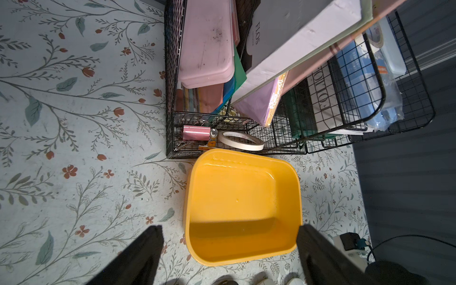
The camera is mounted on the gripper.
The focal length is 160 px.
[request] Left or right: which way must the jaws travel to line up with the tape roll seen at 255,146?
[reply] right
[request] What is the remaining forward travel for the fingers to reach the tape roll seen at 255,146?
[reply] 18.9 centimeters
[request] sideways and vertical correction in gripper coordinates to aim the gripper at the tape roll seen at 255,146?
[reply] right by 5.0 centimeters; down by 4.9 centimeters
